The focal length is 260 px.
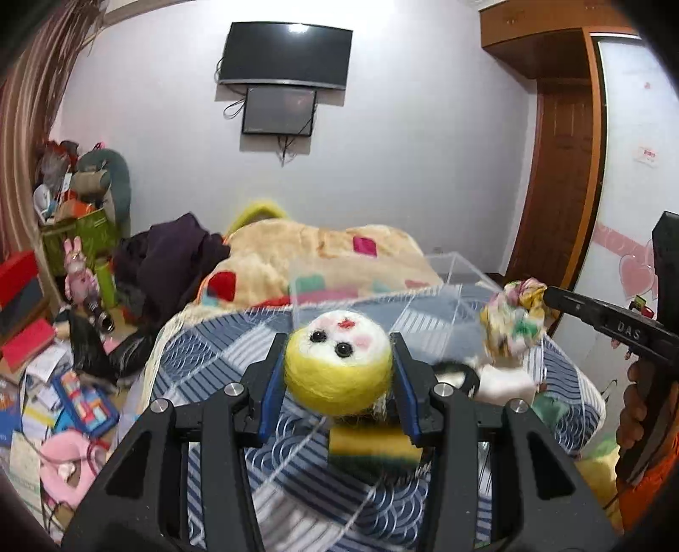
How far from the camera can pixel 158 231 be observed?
0.649m

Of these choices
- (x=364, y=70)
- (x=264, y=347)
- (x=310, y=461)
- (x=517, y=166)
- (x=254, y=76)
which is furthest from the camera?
(x=517, y=166)

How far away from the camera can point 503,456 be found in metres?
0.049

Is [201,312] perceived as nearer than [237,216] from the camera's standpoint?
Yes

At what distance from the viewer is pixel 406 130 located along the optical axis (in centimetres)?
146.9

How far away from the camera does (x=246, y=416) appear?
0.217 ft

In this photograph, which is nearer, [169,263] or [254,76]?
[169,263]

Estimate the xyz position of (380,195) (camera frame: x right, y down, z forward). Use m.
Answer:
(0.266, -0.518, 1.630)

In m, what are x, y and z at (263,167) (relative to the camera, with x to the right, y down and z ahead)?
(-0.441, -0.624, 1.379)

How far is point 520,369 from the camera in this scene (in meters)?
0.181

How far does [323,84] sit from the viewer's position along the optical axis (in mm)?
1177

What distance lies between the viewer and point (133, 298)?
0.595 meters

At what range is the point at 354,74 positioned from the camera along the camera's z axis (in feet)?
4.062

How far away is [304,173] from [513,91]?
6.495 ft

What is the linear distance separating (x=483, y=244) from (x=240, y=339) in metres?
2.243

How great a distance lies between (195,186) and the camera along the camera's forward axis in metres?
1.313

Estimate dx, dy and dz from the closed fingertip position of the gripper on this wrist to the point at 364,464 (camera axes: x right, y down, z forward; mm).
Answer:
(19, 105, 24)

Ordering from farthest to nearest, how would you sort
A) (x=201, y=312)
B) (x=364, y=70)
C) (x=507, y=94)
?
(x=507, y=94) → (x=364, y=70) → (x=201, y=312)

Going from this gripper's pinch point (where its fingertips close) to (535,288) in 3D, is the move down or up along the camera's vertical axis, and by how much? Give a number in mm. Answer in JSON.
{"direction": "up", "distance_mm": 22}

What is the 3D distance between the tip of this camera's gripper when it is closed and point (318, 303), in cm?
23.9

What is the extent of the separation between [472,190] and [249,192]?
1618 mm

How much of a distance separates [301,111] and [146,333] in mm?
1294

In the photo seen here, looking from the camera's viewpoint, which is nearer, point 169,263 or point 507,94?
point 169,263

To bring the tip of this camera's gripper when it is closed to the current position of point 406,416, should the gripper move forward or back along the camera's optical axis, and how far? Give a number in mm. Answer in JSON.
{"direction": "back", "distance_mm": 58}

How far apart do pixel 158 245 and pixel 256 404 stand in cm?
71.6

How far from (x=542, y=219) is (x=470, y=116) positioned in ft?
3.382

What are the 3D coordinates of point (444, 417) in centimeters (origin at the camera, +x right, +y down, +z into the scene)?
(3.0, 4.1, 6.3)
